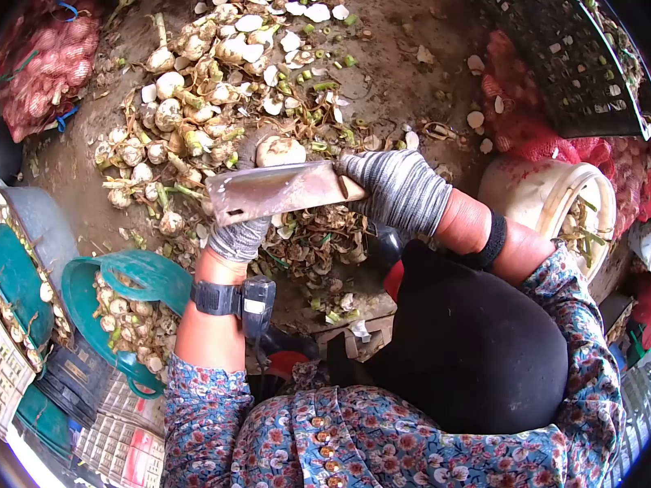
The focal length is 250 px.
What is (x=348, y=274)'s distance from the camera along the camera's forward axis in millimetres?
572

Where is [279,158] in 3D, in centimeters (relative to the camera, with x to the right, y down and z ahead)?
(-4.7, -8.8, 24.4)

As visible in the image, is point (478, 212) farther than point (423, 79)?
No

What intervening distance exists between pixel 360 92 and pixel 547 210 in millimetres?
366

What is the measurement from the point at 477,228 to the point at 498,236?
1.13 inches

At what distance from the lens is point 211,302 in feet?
0.803

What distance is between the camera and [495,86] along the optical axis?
30.7cm

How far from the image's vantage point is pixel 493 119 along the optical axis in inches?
14.61

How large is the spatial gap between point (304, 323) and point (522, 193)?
592mm

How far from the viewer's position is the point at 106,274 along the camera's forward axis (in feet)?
0.983

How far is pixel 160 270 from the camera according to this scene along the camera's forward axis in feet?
1.449

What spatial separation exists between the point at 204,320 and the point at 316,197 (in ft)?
0.606

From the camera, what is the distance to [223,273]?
0.833ft

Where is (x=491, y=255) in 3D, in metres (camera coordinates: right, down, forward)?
(0.183, 0.012, 0.232)

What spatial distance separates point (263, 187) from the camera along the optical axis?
0.227 metres

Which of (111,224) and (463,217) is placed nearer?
(463,217)

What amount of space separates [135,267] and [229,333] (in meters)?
0.288

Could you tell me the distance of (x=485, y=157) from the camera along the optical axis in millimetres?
439

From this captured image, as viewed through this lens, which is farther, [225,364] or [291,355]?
[291,355]

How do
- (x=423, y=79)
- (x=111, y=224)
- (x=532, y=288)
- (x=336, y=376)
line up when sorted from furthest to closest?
1. (x=111, y=224)
2. (x=423, y=79)
3. (x=336, y=376)
4. (x=532, y=288)

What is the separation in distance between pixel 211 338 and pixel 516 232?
1.221ft

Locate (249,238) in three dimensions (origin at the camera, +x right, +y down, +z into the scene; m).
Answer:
(-0.078, -0.005, 0.248)

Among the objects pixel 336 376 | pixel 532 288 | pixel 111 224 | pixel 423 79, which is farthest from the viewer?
pixel 111 224
